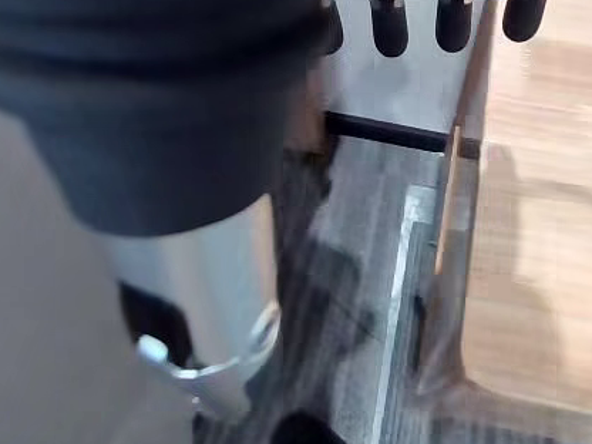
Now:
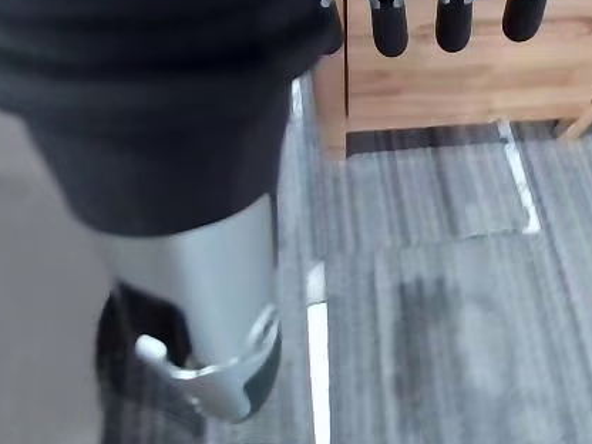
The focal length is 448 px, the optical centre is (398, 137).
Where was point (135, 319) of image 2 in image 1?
on the gripper
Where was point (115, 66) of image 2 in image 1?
on the gripper
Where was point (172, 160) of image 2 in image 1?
on the gripper
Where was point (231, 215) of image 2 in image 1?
on the gripper
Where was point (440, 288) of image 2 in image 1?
out of view
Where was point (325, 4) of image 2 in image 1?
on the gripper
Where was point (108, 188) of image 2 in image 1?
on the gripper
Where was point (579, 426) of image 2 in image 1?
out of view
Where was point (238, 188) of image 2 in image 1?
on the gripper
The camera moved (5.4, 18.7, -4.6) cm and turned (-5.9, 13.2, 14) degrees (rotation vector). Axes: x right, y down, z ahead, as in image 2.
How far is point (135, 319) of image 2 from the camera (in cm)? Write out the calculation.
Same point in image 1: it moves with the camera, so can't triangulate
Depth by eye: about 7.7 cm
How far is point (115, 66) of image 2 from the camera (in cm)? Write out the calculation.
Same point in image 1: it moves with the camera, so can't triangulate
Depth by eye: about 5.3 cm
